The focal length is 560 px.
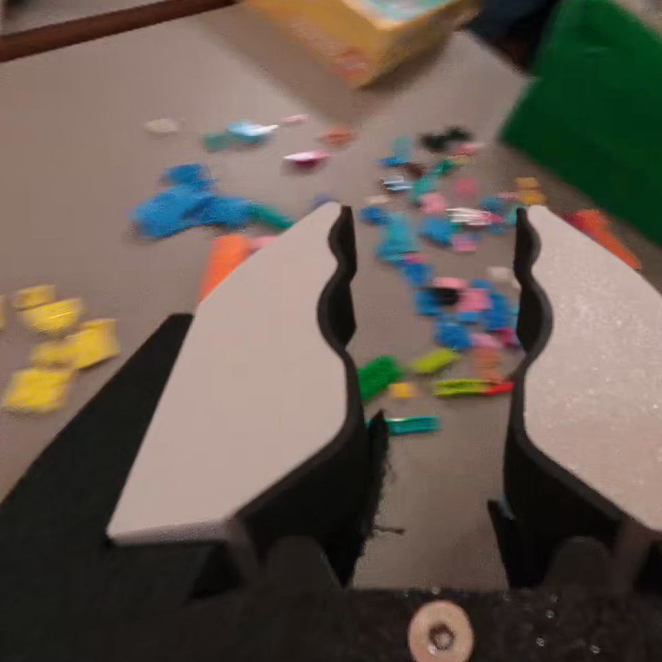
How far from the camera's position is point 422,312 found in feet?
1.160

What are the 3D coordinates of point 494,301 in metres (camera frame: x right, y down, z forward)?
(0.119, -0.022, 0.381)

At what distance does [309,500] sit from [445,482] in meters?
0.240

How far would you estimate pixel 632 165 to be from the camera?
1.562ft

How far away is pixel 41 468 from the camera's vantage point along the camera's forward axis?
79 millimetres

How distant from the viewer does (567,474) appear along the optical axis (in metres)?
0.067

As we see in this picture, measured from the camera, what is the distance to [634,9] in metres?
1.371

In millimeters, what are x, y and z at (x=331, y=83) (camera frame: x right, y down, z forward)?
(3, -216, 462)

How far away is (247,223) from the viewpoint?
0.344m

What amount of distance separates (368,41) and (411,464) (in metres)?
0.341

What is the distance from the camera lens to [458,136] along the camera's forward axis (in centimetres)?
45.2

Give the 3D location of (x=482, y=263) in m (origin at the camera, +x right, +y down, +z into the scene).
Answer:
(0.118, -0.053, 0.407)

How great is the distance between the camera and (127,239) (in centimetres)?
31.0

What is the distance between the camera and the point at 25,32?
36.2 centimetres
